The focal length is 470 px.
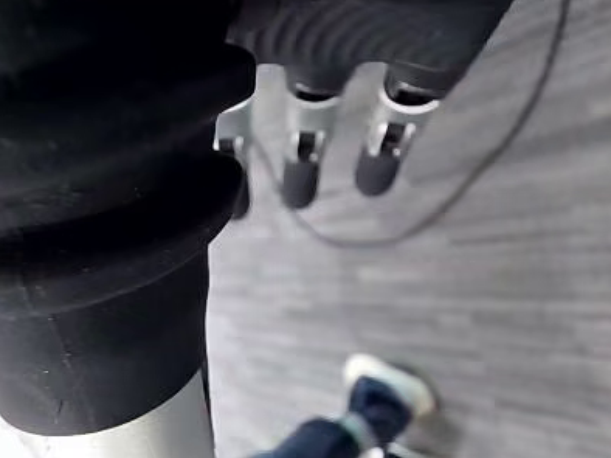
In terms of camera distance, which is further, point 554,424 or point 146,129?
point 554,424

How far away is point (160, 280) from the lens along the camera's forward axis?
5.9 centimetres

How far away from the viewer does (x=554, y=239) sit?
2.028 ft

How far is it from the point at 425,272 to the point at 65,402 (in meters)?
0.78

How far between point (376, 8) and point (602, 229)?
59.1 centimetres

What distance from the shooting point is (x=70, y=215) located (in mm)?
52

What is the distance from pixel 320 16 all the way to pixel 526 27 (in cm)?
54.3

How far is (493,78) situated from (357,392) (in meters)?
0.62

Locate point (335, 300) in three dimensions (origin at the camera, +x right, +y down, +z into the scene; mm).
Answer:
(68, 155, 1017)

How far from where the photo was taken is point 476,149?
0.65 m

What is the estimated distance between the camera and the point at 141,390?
0.212 feet

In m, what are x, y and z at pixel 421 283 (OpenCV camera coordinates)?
(0.201, 0.093, 0.815)

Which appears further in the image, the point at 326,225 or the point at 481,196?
the point at 326,225

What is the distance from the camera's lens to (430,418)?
3.114 feet

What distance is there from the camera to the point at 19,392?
5.9 cm

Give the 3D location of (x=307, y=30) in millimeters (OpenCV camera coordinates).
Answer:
(1, -40, 98)

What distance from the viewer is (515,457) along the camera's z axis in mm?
824

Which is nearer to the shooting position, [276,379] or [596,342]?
[596,342]

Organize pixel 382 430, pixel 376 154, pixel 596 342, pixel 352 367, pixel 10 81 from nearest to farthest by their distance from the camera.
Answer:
pixel 10 81, pixel 376 154, pixel 596 342, pixel 382 430, pixel 352 367

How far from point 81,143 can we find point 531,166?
0.64m

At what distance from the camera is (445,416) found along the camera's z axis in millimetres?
913

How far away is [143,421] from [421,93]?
11.6 cm

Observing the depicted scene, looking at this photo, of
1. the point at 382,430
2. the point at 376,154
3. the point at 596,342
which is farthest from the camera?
the point at 382,430
